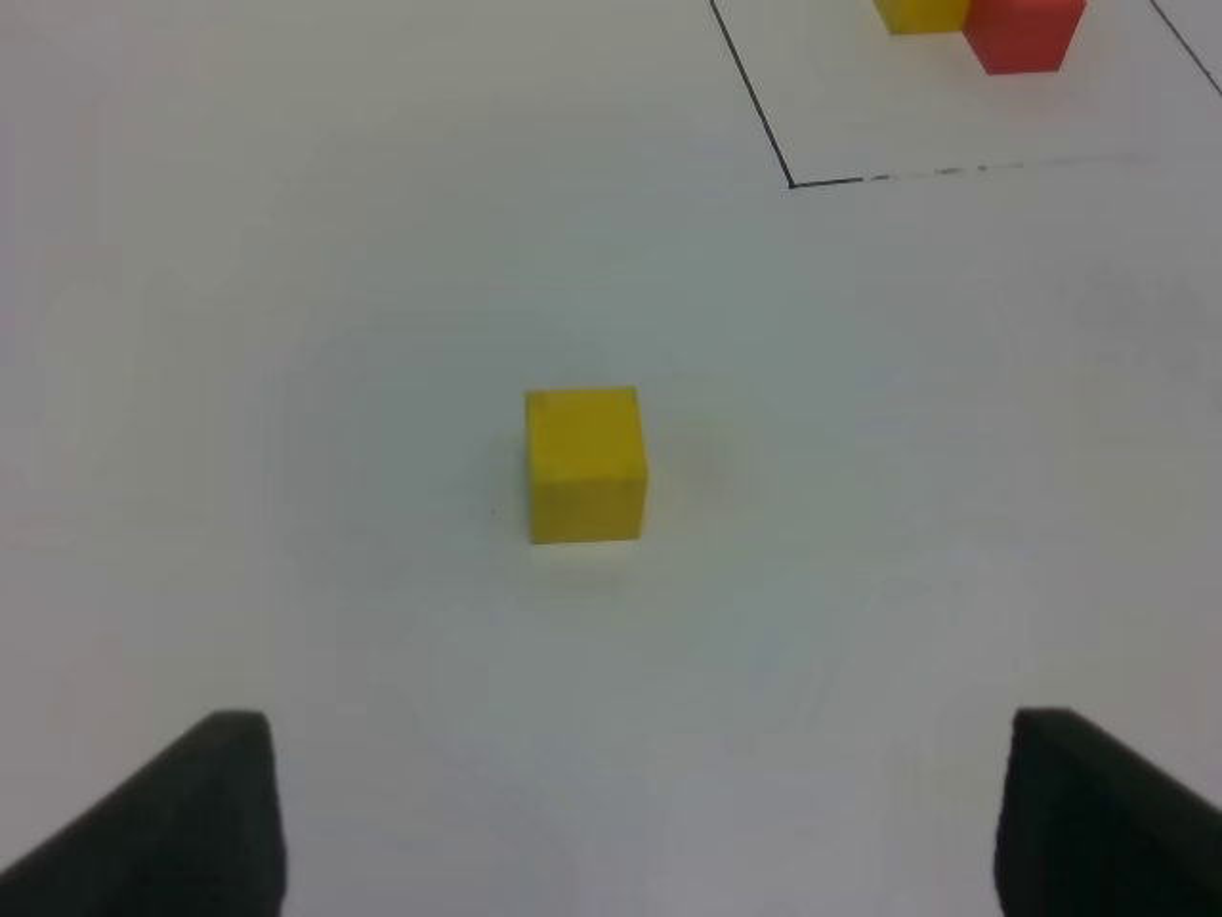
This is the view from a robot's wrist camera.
Input: Hey, how wide's the yellow block located at (587, 467)? (in cm)
Output: 3.9 cm
Input: I want the one farther from the camera, the template located at (917, 115) or the yellow block located at (587, 467).
Output: the template
